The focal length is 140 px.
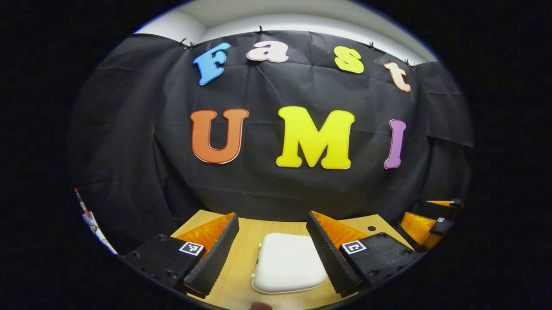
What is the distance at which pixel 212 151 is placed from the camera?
612 mm

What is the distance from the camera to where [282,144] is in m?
0.59

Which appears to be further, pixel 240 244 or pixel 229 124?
pixel 229 124

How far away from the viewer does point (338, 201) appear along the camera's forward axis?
0.61 meters

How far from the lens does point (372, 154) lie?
557mm

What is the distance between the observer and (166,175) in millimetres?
595

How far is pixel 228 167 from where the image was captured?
2.032ft

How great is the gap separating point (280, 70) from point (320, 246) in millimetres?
719

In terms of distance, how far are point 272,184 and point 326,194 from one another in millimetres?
268

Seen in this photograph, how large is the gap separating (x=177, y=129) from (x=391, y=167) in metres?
1.17

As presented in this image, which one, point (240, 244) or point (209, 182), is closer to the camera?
point (240, 244)

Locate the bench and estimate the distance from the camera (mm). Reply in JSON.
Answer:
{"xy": [242, 249], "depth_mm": 369}

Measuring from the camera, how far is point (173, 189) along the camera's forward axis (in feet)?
2.07

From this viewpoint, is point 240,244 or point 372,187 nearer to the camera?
point 240,244

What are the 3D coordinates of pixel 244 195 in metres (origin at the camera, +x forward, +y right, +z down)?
(0.631, -0.151, 0.215)

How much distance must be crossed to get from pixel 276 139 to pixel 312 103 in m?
0.25

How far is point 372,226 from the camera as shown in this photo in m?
0.49

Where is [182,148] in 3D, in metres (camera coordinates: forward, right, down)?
(0.599, -0.487, -0.047)
